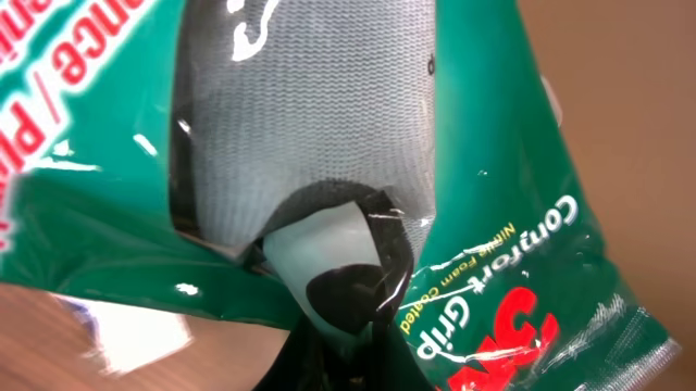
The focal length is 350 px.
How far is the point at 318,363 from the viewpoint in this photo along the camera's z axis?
0.229ft

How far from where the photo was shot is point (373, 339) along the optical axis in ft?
0.247
